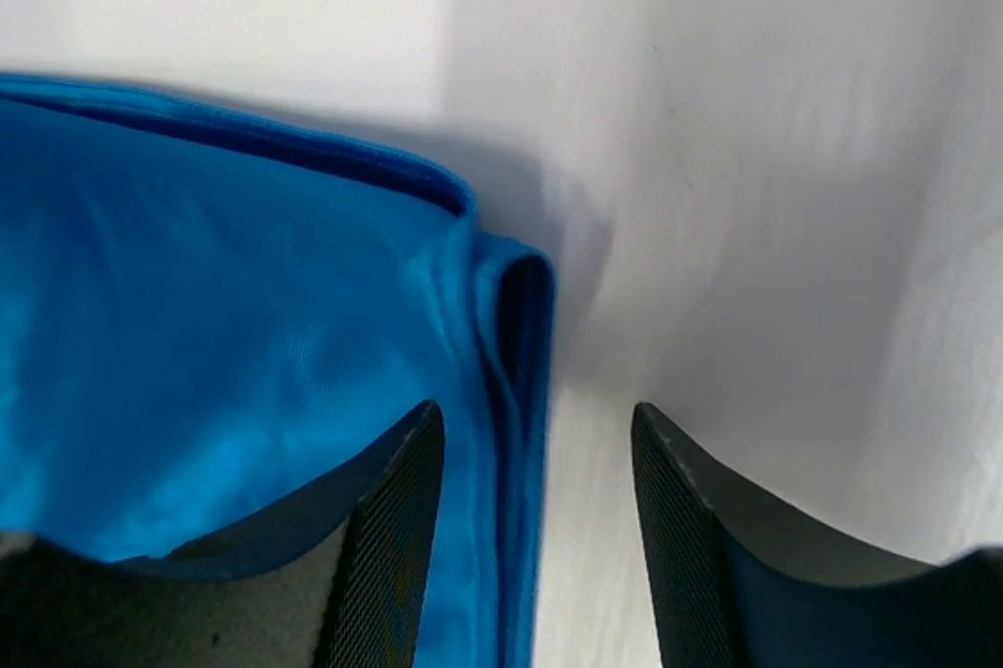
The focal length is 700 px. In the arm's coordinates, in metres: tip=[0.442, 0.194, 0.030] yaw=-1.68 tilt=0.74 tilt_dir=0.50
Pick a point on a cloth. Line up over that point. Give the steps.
Cloth: at (219, 294)
Spot straight below the gripper: (563, 393)
Offset right in the picture ≈ -0.103 m
Offset up in the picture ≈ 0.013 m
Picture right, in the arm's axes = (cos(yaw), sin(yaw)) = (cos(-1.68), sin(-1.68)) = (-0.109, -0.994)
Picture up, in the arm's axes = (-sin(yaw), cos(yaw)) = (0.994, -0.109)
Move = offset right × picture right + offset up × picture up = -0.103 × (-0.109, -0.994) + 0.013 × (0.994, -0.109) = (0.024, 0.101) m
Goal = tip + move = (0.442, 0.194) + (0.024, 0.101) = (0.466, 0.295) m
Length of the move = √(0.024² + 0.101²) = 0.104 m
Already lined up (within 0.02 m)? 0.104 ≥ 0.02, so no
